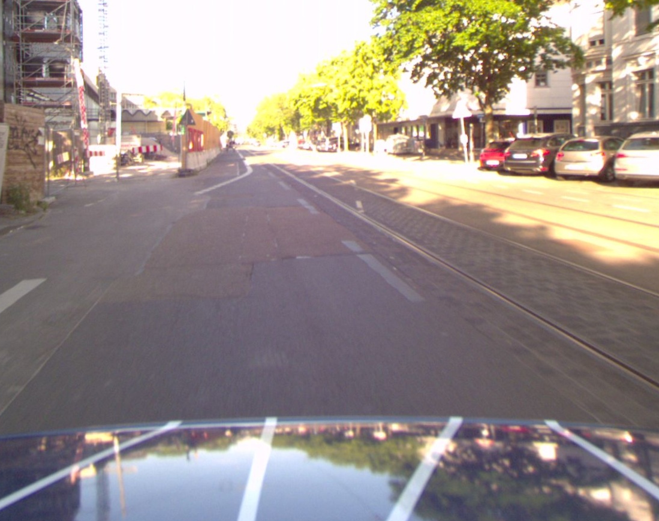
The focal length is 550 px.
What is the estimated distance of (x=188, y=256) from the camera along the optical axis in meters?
8.04

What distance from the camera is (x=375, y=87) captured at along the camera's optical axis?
46.3 meters

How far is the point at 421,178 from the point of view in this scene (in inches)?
902

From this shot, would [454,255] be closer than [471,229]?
Yes

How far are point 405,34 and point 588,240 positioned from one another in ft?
59.0

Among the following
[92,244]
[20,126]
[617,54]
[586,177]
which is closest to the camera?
[92,244]

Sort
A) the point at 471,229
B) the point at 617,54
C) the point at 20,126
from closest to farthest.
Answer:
the point at 471,229 < the point at 20,126 < the point at 617,54

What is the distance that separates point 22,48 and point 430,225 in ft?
100

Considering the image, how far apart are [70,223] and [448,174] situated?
60.2 feet

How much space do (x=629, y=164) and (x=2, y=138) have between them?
1674 centimetres

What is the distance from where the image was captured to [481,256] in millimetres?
8162

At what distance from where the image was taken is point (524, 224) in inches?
436

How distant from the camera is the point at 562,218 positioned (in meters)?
11.7

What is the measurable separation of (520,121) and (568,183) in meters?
25.3

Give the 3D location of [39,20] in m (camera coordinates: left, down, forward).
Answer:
(17.83, -14.56, 29.71)

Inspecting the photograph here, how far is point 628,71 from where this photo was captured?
2474cm

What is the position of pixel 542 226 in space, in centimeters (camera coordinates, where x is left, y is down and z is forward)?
(-392, -74, 1080)

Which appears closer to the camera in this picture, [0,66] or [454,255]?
[454,255]

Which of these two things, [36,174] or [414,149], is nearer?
[36,174]

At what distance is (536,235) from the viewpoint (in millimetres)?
9803

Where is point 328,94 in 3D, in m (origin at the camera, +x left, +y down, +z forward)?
(0.24, -18.65, 59.12)

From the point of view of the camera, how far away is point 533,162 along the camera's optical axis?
21.1 m

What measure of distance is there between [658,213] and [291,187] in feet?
34.6
